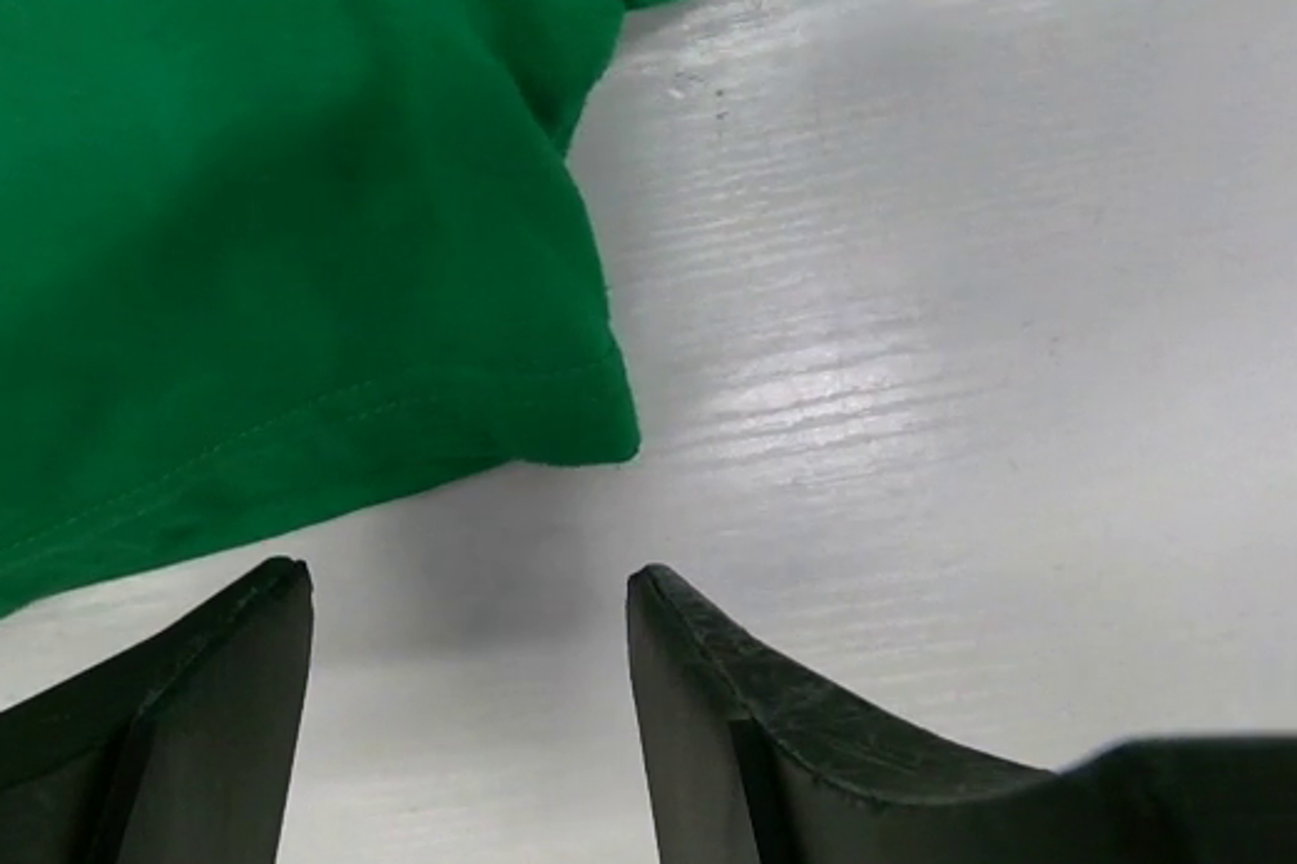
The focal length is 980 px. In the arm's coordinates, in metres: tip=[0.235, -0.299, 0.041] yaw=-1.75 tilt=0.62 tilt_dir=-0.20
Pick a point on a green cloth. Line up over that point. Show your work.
Green cloth: at (148, 225)
Going straight down, the gripper lands at: (473, 524)
Offset right in the picture ≈ -0.039 m
Offset up in the picture ≈ 0.054 m
Picture right, in the arm's axes = (cos(yaw), sin(yaw)) = (cos(-1.75), sin(-1.75)) = (-0.178, -0.984)
Picture up, in the arm's axes = (-sin(yaw), cos(yaw)) = (0.984, -0.178)
Move = offset right * picture right + offset up * picture up = -0.039 * (-0.178, -0.984) + 0.054 * (0.984, -0.178) = (0.060, 0.029) m
Goal = tip + move = (0.235, -0.299) + (0.060, 0.029) = (0.295, -0.270) m
Distance to move = sqrt(0.060^2 + 0.029^2) = 0.067 m
Lined up to begin with (within 0.02 m)? 0.067 >= 0.02, so no
